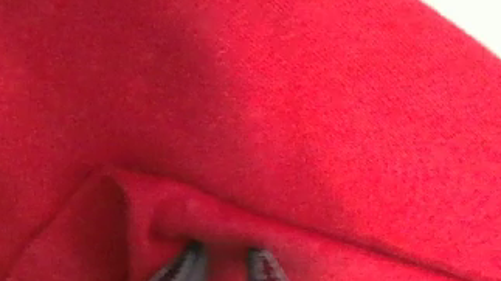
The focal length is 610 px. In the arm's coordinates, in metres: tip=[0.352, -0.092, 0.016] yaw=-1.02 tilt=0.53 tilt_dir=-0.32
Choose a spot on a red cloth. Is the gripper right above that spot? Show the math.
Red cloth: at (56, 55)
Where the gripper would land: (221, 259)
Error right in the picture ≈ -0.030 m
Error up in the picture ≈ 0.055 m
Picture right, in the arm's axes = (cos(yaw), sin(yaw)) = (cos(-1.02), sin(-1.02)) = (0.523, -0.852)
Picture up, in the arm's axes = (-sin(yaw), cos(yaw)) = (0.852, 0.523)
Move = error right × picture right + error up × picture up = -0.030 × (0.523, -0.852) + 0.055 × (0.852, 0.523) = (0.031, 0.054) m
Target = tip + move = (0.352, -0.092) + (0.031, 0.054) = (0.383, -0.038) m
Distance to move = √(0.031² + 0.054²) = 0.062 m
Lined up (within 0.02 m)? 0.062 ≥ 0.02, so no
